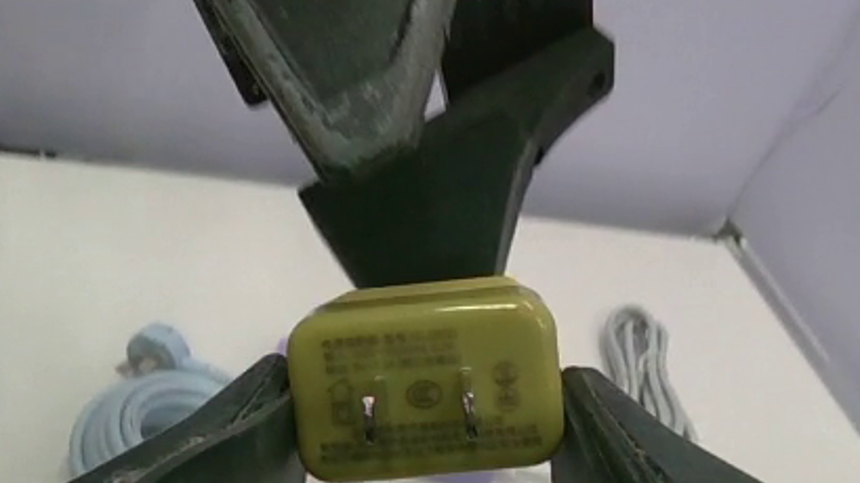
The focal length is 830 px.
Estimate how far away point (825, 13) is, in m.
0.77
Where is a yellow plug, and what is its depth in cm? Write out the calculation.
Pixel: (417, 381)
Endpoints: (293, 391), (557, 366)
Size in pixels = √((557 − 293)² + (391 − 366)²) = 265 px
Actual size ≈ 3.8 cm
Distance = focal length × actual size ÷ size in pixels = 830 × 3.8 ÷ 265 = 11.9 cm
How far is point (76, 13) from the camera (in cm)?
63.2
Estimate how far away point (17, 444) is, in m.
0.45
